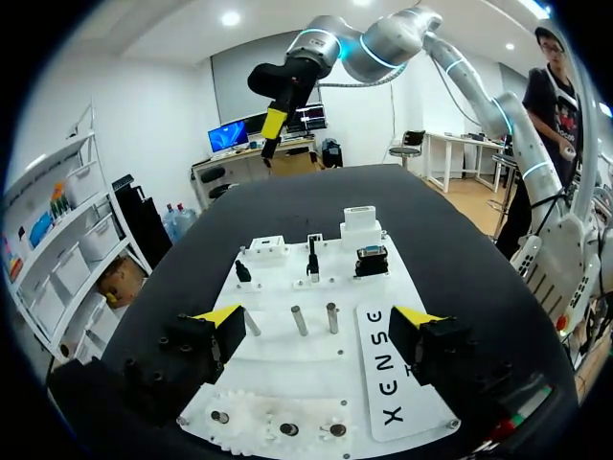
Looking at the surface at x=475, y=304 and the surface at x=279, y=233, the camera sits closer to the surface at x=475, y=304.
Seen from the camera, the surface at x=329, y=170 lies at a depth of 76.9 cm.
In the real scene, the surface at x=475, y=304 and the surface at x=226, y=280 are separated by 33.8 cm, point to point.
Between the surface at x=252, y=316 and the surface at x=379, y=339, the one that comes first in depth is the surface at x=379, y=339.
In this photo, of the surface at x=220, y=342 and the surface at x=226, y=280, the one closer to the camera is the surface at x=220, y=342.
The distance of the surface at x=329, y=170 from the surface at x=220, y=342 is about 76.4 cm.
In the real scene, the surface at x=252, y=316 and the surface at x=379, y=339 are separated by 14.2 cm, point to point.
